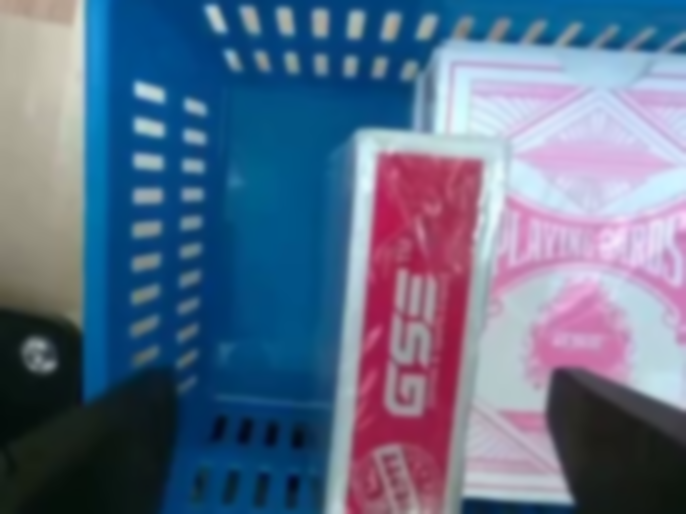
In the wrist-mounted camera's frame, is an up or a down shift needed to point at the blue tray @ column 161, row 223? up
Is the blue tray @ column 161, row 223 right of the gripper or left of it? left
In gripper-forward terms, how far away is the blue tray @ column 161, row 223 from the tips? 41 millimetres
